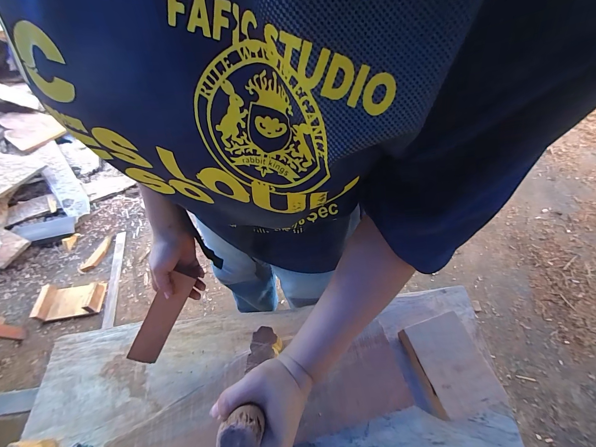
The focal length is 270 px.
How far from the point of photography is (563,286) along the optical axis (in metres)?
1.300

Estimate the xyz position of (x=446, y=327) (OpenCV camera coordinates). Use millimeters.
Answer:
(278, 195, 504)

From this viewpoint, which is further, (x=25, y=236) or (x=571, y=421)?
(x=25, y=236)

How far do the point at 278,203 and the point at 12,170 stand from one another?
7.174ft

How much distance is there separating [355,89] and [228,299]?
1.248 m

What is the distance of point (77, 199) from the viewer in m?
1.614

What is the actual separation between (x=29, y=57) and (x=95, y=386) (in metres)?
0.581

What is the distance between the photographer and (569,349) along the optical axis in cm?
116.2

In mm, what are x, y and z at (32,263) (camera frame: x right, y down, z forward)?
(-1416, 215, 1433)

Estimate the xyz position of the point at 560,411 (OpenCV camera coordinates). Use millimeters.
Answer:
(998, 716, 1021)

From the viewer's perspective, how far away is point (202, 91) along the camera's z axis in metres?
0.140

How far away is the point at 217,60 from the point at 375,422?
0.566 metres

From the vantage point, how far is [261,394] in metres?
0.246

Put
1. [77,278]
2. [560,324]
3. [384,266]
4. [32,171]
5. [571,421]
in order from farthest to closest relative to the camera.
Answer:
[32,171] → [77,278] → [560,324] → [571,421] → [384,266]

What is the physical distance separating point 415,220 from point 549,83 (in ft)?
0.358

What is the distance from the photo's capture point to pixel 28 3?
139 millimetres

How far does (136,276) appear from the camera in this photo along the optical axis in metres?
1.356

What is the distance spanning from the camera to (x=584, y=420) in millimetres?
1015

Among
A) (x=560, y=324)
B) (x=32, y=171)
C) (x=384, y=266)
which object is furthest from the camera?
(x=32, y=171)

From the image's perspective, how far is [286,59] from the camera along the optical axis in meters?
0.112

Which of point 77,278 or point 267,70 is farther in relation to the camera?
point 77,278

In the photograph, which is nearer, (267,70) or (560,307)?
(267,70)

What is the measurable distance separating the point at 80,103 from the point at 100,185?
77.26 inches
